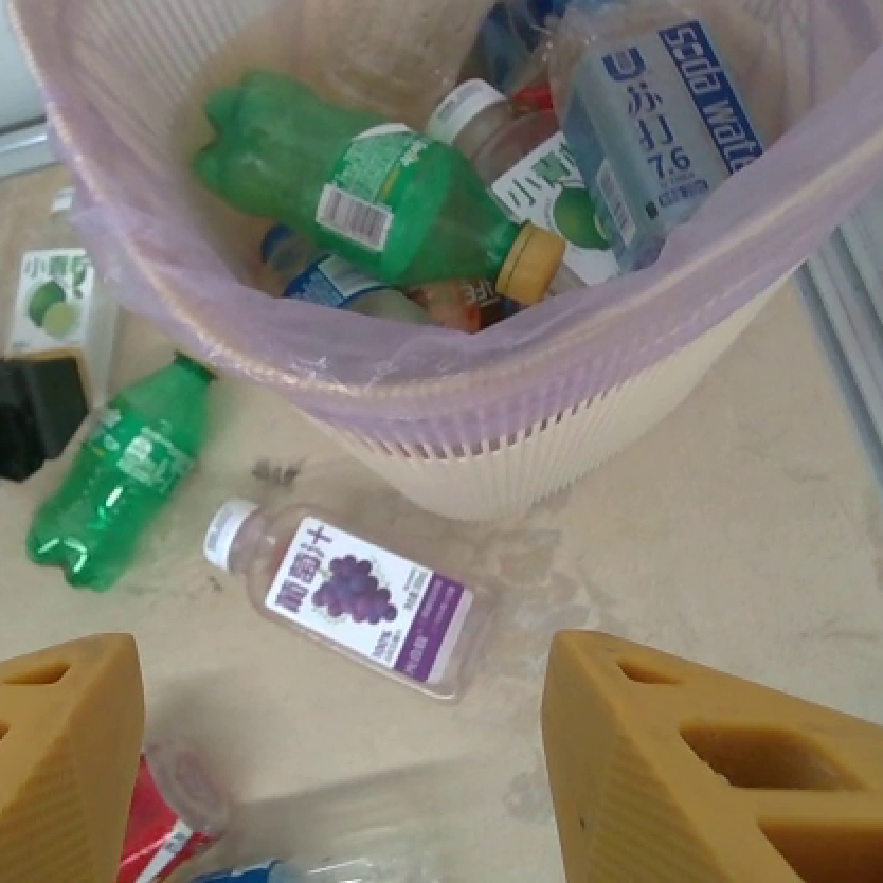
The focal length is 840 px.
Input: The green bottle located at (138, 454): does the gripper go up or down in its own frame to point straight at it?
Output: down
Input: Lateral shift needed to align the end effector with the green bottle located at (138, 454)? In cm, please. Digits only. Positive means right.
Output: -11.8
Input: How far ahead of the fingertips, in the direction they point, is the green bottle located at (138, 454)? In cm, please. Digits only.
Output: 33.0
